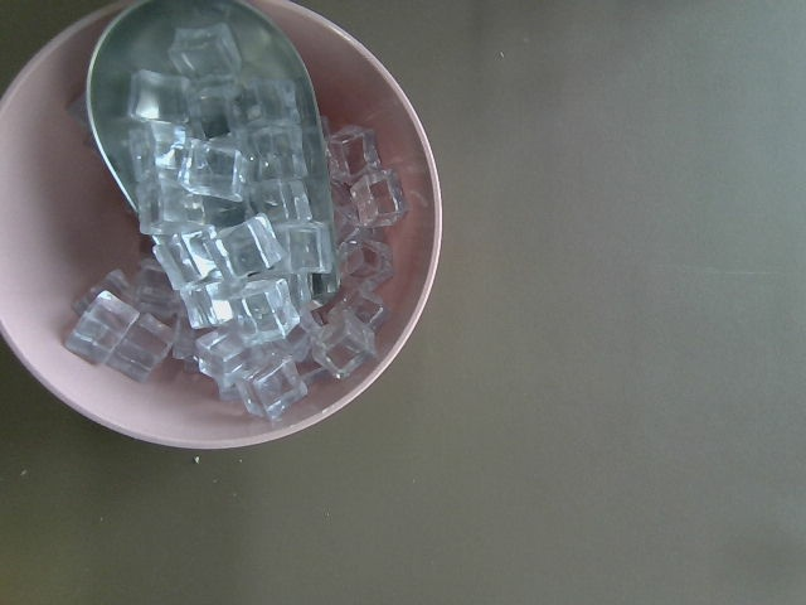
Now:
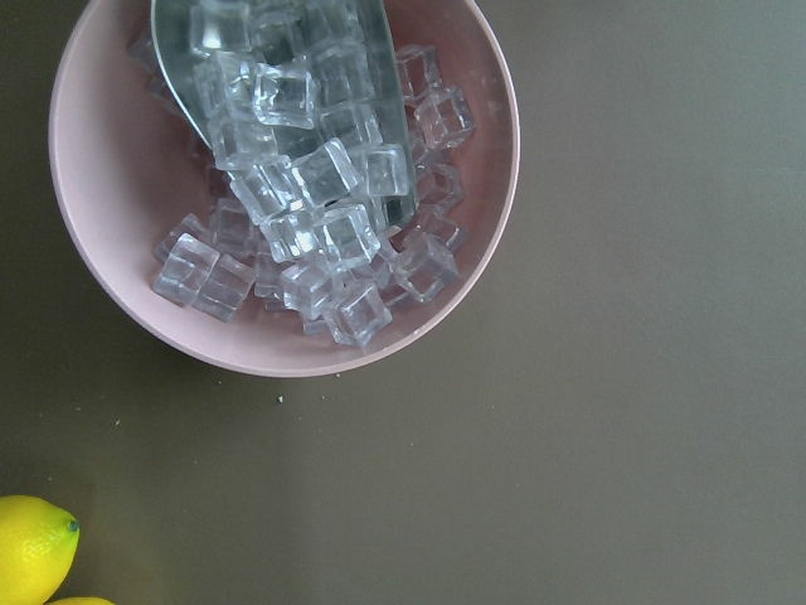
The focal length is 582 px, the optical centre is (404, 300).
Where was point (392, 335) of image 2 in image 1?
[307, 409]
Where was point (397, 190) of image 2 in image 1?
[321, 267]
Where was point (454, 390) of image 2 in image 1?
[375, 462]
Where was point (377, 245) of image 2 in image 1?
[296, 319]
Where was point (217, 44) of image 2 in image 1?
[154, 113]
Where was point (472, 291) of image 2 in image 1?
[401, 364]
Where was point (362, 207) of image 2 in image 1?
[283, 281]
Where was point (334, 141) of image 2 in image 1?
[260, 216]
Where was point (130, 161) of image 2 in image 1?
[59, 214]
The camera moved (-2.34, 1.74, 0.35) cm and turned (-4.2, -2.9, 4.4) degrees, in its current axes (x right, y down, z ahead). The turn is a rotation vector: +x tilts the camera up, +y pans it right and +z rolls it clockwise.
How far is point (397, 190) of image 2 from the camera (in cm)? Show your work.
In image 1: (321, 267)
Lens distortion: small
Without the rotation = (321, 267) rotated by (4.2, 2.9, -4.4) degrees = (346, 230)
Shift in x = 346 − 397 = -51 px
Pixels from centre = 346 − 404 = -58 px
Depth = (focal length × move right − pixels from centre × move ahead) / shift = (582 × (-2.34) − (-58) × 0.35) / (-51) = (-1361.88 − (-20.3)) / (-51) = -1341.58 / (-51) = 26.3 cm
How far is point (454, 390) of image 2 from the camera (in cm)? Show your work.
In image 1: (375, 462)
Lens distortion: small
Without the rotation = (375, 462) rotated by (4.2, 2.9, -4.4) degrees = (415, 417)
Shift in x = 415 − 454 = -39 px
Pixels from centre = 415 − 404 = 11 px
Depth = (focal length × move right − pixels from centre × move ahead) / shift = (582 × (-2.34) − 11 × 0.35) / (-39) = (-1361.88 − 3.85) / (-39) = -1365.73 / (-39) = 35.0 cm
